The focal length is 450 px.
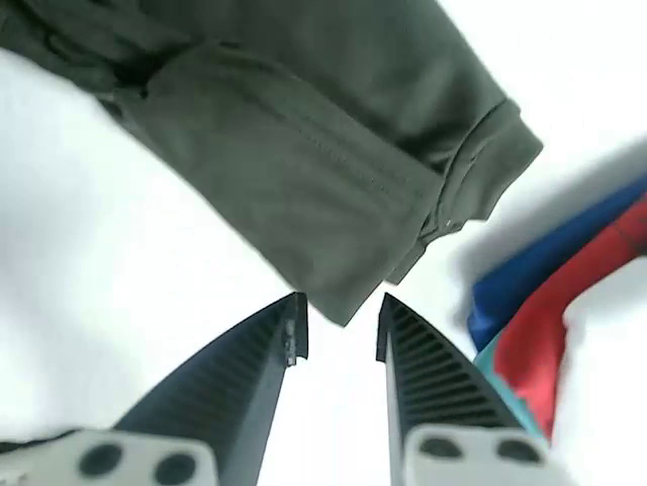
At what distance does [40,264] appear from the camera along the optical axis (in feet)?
0.685

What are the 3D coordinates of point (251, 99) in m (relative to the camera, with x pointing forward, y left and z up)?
(0.192, 0.035, 0.060)

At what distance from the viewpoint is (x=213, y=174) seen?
20.2 cm

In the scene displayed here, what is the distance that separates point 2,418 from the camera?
0.225 metres

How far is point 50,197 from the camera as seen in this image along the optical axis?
0.662 ft

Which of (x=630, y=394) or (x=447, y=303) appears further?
(x=447, y=303)

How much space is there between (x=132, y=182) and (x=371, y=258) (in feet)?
0.372

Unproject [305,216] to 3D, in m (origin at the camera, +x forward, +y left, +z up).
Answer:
(0.210, 0.013, 0.013)

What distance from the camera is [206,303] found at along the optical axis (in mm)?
222

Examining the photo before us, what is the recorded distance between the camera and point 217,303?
0.222 m

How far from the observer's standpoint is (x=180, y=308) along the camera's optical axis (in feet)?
0.725

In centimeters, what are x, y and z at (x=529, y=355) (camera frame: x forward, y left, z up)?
(18.7, -8.0, -4.6)

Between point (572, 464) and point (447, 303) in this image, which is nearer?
point (572, 464)

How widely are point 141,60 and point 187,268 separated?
9.2 centimetres

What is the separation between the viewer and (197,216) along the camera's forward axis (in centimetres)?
21.0

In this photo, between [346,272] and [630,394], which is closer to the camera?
[630,394]

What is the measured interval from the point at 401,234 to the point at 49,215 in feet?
0.522

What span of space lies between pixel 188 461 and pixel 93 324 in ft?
0.570

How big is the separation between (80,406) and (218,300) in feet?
0.289

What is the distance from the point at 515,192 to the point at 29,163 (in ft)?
0.726

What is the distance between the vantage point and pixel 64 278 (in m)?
0.212
